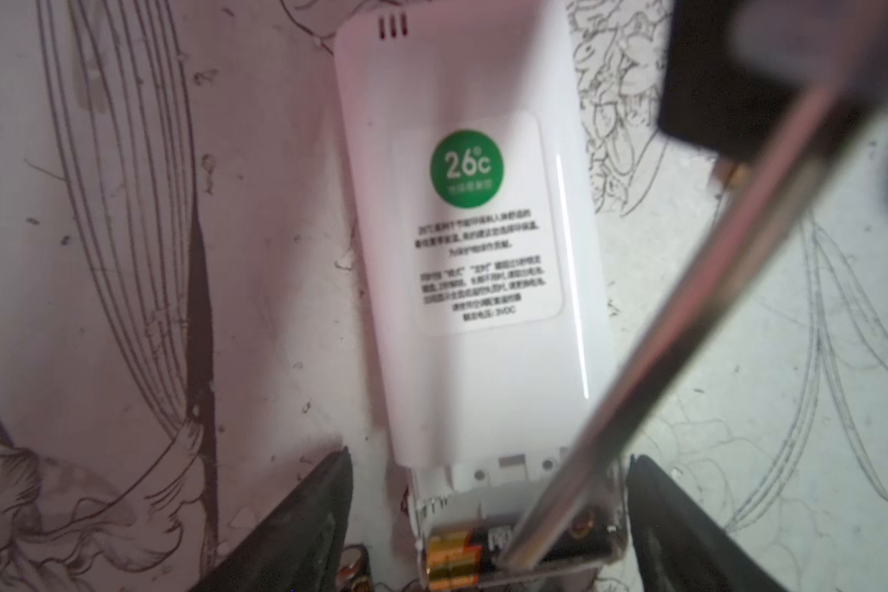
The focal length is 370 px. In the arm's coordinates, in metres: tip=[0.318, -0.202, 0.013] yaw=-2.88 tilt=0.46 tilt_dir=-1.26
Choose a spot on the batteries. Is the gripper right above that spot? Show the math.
Batteries: at (470, 556)
Where the gripper would land: (483, 480)
Error right in the picture ≈ -0.003 m
Error up in the picture ≈ -0.014 m
Picture right, in the arm's axes = (cos(yaw), sin(yaw)) = (cos(-2.88), sin(-2.88)) = (-0.966, -0.259)
Picture up, in the arm's axes = (-sin(yaw), cos(yaw)) = (0.259, -0.966)
Move = error right × picture right + error up × picture up = -0.003 × (-0.966, -0.259) + (-0.014) × (0.259, -0.966) = (-0.001, 0.014) m
Target = tip + move = (0.318, -0.202) + (-0.001, 0.014) = (0.317, -0.188) m
Length of the move = √((-0.001)² + 0.014²) = 0.014 m
Lined up (within 0.02 m)? 0.014 < 0.02, so yes
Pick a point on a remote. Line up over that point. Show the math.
Remote: at (481, 232)
Where the gripper would land: (483, 480)
Error right in the picture ≈ 0.000 m
Error up in the picture ≈ 0.058 m
Picture right, in the arm's axes = (cos(yaw), sin(yaw)) = (cos(-2.88), sin(-2.88)) = (-0.966, -0.259)
Picture up, in the arm's axes = (-sin(yaw), cos(yaw)) = (0.259, -0.966)
Move = error right × picture right + error up × picture up = 0.000 × (-0.966, -0.259) + 0.058 × (0.259, -0.966) = (0.015, -0.056) m
Target = tip + move = (0.318, -0.202) + (0.015, -0.056) = (0.333, -0.258) m
Length of the move = √(0.015² + (-0.056)²) = 0.058 m
Lined up to begin with (within 0.02 m)? 0.058 ≥ 0.02, so no
